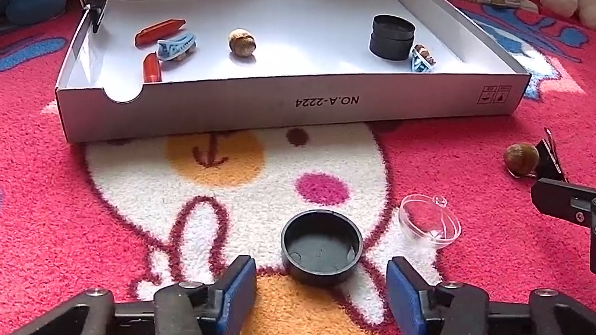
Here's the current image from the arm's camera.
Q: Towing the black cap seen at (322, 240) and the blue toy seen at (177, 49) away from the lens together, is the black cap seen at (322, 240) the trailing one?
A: yes
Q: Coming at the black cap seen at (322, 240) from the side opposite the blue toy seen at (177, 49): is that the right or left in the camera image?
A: right
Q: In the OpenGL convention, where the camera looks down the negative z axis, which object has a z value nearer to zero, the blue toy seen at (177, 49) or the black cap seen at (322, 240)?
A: the black cap
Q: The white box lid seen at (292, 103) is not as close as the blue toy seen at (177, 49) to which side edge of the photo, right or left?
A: left
